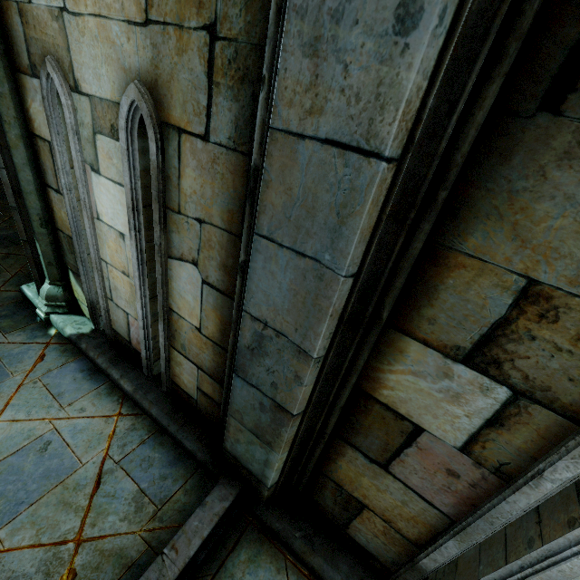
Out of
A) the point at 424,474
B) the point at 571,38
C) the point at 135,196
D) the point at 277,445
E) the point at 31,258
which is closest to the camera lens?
the point at 571,38

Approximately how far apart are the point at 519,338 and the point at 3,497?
3.37 metres

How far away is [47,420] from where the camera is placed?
259 centimetres

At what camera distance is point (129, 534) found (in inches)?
81.7

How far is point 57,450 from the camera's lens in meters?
2.41

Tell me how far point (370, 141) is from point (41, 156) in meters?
3.12

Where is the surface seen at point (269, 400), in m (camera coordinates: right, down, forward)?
(-0.12, 0.65, 1.72)

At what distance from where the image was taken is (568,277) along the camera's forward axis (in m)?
0.93

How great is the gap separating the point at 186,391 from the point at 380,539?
192 cm

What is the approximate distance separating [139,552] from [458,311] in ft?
8.48

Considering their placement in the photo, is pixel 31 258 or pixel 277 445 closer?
pixel 277 445

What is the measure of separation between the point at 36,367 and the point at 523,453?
13.1 ft

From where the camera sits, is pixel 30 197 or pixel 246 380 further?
pixel 30 197

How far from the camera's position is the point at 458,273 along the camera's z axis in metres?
1.10

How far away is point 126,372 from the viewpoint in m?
2.99

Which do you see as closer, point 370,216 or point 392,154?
point 392,154

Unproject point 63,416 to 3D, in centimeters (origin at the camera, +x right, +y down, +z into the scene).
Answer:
(-206, 115, 264)

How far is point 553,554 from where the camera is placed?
128 cm

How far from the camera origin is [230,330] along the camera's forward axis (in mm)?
2014

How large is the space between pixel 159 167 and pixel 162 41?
61 centimetres

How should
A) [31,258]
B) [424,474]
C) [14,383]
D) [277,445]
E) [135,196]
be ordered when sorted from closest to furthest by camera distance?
1. [424,474]
2. [277,445]
3. [135,196]
4. [14,383]
5. [31,258]

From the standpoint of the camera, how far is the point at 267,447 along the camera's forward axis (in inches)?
75.7

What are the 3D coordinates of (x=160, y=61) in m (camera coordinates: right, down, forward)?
(-0.67, -1.19, 1.50)
